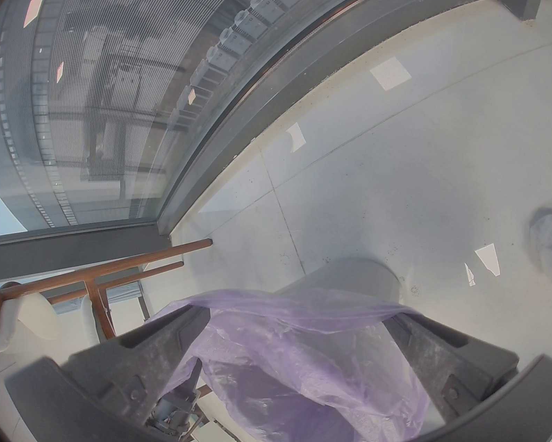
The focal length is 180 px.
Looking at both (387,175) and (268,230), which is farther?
(268,230)

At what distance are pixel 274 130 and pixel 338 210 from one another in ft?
0.710

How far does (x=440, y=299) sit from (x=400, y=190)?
0.188 metres

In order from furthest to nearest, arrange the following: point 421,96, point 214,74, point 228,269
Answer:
point 228,269 → point 214,74 → point 421,96

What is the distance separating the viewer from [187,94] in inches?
12.21

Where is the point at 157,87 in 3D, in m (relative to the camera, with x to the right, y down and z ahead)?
(-0.235, -0.254, 0.266)

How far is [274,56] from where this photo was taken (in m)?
0.271

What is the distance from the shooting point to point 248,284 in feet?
1.586

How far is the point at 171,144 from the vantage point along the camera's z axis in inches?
17.32

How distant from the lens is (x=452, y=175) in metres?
0.179

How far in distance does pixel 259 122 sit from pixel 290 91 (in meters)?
0.095

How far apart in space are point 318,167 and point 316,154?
2.5 centimetres

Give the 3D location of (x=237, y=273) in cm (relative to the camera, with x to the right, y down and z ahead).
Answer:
(-11.2, 15.0, 50.9)

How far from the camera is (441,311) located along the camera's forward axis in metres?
0.199

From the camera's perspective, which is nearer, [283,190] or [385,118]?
[385,118]

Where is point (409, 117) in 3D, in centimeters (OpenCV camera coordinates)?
(19.8, -15.6, 20.3)

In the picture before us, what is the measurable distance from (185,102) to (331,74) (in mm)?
303

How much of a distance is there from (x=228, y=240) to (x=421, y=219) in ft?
1.520

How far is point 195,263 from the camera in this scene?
0.698 metres

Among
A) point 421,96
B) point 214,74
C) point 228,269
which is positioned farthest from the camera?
point 228,269

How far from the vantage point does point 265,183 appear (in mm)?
394

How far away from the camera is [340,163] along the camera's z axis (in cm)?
28.4

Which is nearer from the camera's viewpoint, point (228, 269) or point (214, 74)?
point (214, 74)
